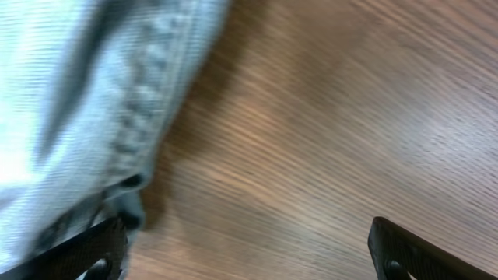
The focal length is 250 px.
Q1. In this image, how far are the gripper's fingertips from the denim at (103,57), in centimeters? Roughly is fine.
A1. 8 cm

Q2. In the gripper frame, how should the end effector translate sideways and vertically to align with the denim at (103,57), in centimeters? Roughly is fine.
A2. left by 5 cm, up by 6 cm

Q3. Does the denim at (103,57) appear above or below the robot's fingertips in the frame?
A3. above

